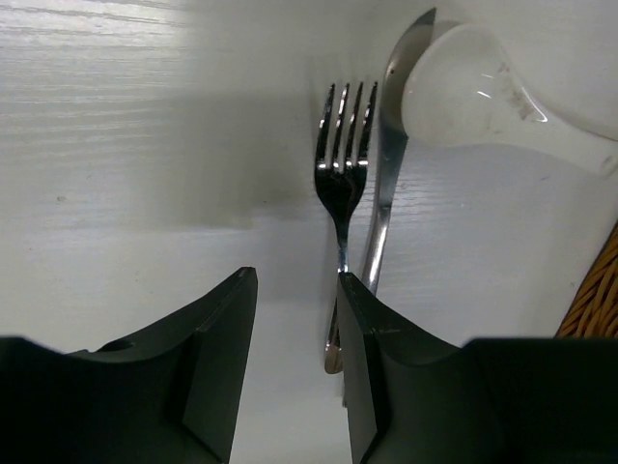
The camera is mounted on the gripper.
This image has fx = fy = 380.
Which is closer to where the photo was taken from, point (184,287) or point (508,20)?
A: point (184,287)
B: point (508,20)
B
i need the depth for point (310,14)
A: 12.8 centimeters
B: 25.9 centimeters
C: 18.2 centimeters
A
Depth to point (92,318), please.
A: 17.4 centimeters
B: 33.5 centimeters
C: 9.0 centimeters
A
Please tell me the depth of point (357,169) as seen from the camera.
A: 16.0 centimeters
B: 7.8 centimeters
A
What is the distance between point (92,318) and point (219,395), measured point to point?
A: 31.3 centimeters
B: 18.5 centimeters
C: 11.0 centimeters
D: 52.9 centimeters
C
